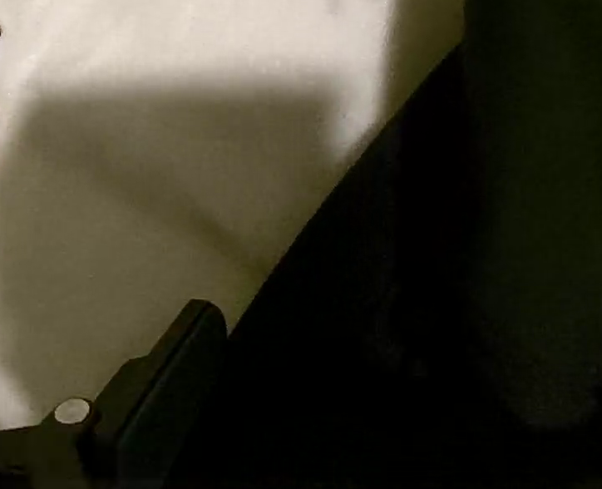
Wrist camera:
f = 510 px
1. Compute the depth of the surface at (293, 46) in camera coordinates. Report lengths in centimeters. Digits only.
12.9
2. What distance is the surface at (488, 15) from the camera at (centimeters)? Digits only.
10.6
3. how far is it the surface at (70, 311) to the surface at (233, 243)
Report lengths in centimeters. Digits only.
5.8
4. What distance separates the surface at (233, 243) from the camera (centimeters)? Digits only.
13.4
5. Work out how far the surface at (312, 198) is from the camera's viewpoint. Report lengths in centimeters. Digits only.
13.1
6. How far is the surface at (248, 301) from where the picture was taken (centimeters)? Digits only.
13.6
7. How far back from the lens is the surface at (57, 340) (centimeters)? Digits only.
14.5
